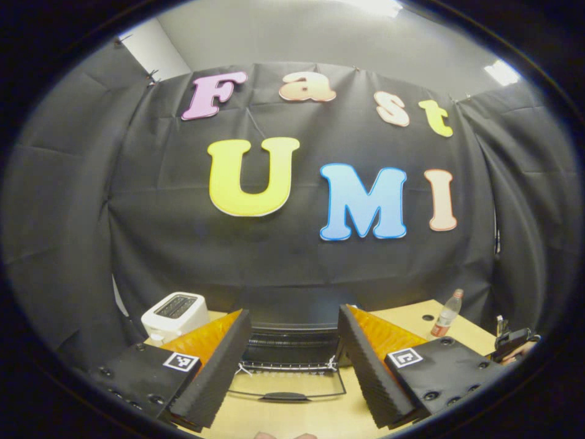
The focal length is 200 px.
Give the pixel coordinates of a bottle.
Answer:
(445, 313)

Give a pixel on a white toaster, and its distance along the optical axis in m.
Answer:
(174, 313), 0.410 m

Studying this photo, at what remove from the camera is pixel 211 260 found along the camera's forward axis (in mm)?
662

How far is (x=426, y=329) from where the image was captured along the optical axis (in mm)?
489

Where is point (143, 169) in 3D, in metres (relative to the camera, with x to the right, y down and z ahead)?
(-0.652, -0.257, 0.651)

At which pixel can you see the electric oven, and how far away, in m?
(291, 324), 0.370 m

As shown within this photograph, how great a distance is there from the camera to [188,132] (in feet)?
2.248

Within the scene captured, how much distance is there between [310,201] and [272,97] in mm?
563

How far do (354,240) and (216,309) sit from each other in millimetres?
628

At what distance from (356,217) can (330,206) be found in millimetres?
111

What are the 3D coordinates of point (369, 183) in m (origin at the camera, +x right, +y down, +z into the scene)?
(0.298, -0.157, 0.706)

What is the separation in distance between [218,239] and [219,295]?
25.3 cm

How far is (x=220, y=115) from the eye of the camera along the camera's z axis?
69.8 centimetres

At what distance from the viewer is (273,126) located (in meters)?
0.707

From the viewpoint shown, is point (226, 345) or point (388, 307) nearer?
point (226, 345)

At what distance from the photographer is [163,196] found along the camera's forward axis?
656 millimetres

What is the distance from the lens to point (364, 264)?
27.53 inches

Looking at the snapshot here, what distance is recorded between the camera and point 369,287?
701 mm

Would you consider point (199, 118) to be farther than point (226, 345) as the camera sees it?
Yes
